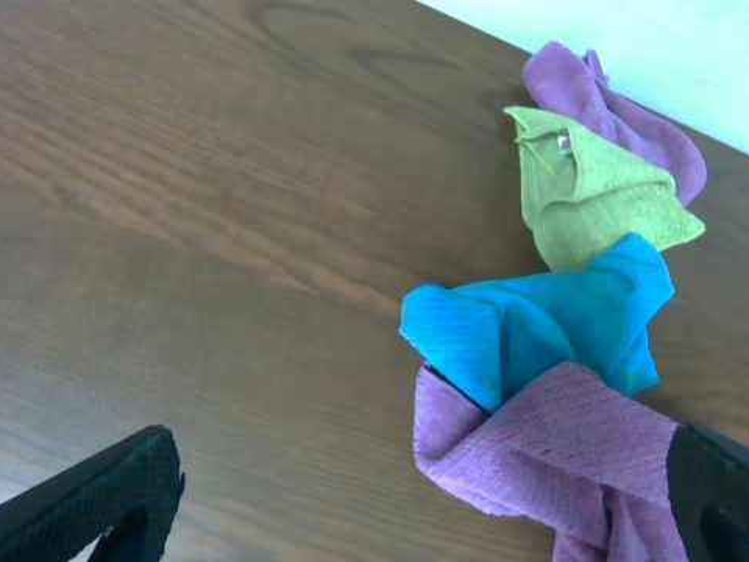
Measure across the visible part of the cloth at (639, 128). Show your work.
Actual span ≈ 20.8 cm
Edges: (533, 56), (706, 174)
Apparent span = √((706 − 533)² + (174 − 56)²) = 209 px
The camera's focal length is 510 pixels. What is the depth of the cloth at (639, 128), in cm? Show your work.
Depth = focal length × actual span / apparent span = 510 × 20.8 / 209 = 50.8 cm
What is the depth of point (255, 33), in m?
0.464
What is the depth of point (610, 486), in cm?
36.0
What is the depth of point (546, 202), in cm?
43.2
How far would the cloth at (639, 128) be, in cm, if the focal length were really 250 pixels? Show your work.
Depth = focal length × actual span / apparent span = 250 × 20.8 / 209 = 24.9 cm
